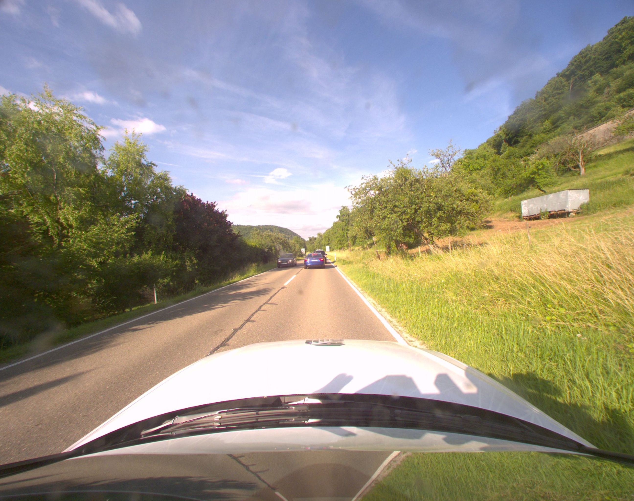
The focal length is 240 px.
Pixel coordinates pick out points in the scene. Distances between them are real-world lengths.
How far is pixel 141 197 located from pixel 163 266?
175 inches

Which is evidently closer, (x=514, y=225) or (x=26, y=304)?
(x=26, y=304)

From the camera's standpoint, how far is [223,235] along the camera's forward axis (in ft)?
62.9

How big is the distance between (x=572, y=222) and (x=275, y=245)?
3471 cm

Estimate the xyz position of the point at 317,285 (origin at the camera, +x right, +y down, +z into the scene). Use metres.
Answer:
(-0.17, 1.59, 10.59)

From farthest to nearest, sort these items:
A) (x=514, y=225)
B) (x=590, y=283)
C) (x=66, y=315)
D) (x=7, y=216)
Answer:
1. (x=514, y=225)
2. (x=66, y=315)
3. (x=7, y=216)
4. (x=590, y=283)

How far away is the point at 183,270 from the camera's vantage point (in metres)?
15.3

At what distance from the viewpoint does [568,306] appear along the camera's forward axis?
3.59m

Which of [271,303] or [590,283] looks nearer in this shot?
[590,283]

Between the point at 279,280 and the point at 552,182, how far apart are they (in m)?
41.1

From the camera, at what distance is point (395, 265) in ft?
40.5

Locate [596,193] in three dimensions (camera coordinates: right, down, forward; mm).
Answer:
(27932, -5524, 24089)

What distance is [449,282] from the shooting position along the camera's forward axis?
6859mm

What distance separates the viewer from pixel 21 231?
575cm

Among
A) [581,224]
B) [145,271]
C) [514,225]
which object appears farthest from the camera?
[514,225]

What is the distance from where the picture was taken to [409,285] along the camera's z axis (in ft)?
24.6

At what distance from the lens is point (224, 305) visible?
6.97 m

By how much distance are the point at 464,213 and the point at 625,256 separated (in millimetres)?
12608

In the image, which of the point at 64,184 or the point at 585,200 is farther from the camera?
the point at 585,200

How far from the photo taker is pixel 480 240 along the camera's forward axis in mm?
22584

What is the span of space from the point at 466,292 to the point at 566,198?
1024 inches

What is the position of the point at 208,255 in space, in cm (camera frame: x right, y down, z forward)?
(-874, 48, 1834)

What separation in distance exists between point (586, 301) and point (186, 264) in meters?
17.0
